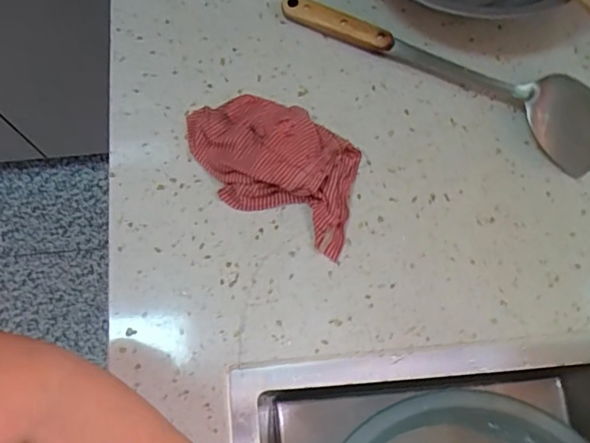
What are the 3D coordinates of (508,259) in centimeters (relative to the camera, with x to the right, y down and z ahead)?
(20.7, 3.7, 50.8)

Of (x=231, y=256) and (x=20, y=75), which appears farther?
(x=20, y=75)

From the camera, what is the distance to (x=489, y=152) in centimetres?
54.2

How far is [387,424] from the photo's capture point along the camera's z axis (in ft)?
1.780

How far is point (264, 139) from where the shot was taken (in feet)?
1.664

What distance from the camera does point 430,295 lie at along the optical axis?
1.641 ft

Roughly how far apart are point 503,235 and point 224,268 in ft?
0.906

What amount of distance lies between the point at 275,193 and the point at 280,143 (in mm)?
49

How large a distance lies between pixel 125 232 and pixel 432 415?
0.374 metres

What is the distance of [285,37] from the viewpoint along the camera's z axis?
577 mm

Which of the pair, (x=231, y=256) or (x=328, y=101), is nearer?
(x=231, y=256)

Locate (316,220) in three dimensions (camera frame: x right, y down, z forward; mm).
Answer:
(21, -1, 512)

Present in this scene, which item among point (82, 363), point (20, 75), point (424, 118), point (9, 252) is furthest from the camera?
point (9, 252)

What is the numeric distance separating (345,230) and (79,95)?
0.792 m

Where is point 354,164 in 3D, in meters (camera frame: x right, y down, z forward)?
(0.060, -0.057, 0.528)

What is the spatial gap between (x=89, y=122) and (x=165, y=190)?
2.426ft

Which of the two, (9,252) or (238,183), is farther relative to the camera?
(9,252)

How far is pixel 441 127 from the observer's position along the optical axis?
1.807 feet

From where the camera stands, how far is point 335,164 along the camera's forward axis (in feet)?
1.722

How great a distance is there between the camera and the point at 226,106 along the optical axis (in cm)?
53.8

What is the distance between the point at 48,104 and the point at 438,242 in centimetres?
92.4

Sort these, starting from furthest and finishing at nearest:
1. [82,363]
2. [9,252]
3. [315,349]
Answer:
[9,252], [315,349], [82,363]

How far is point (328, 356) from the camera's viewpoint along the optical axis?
485 mm
